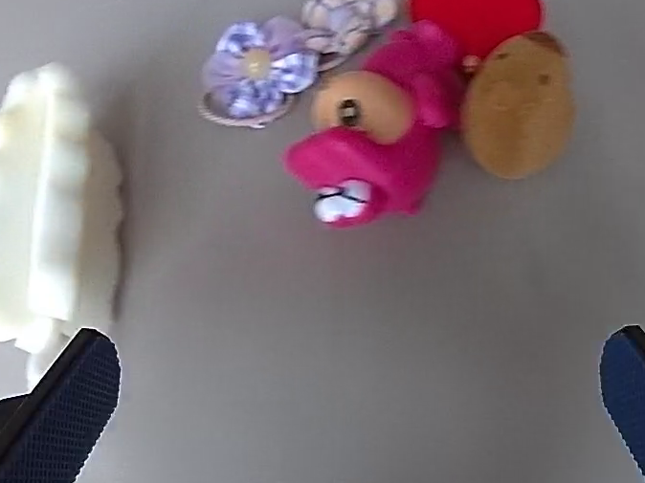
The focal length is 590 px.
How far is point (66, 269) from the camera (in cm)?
13.5
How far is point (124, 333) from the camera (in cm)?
16.3
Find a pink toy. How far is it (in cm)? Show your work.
Position in the image: (368, 164)
Edges: (318, 92), (440, 154)
Size in pixels = √((440 − 318)² + (154 − 92)²) = 137 px
Physical size ≈ 3.7 cm
Depth = focal length × physical size / size in pixels = 590 × 3.7 / 137 = 15.9 cm
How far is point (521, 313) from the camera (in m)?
0.157
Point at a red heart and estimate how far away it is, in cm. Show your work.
Position in the image: (480, 12)
Edges: (410, 11), (542, 20)
Size in pixels = √((542 − 410)² + (20 − 11)²) = 132 px
Physical size ≈ 4.7 cm
Depth = focal length × physical size / size in pixels = 590 × 4.7 / 132 = 21.0 cm
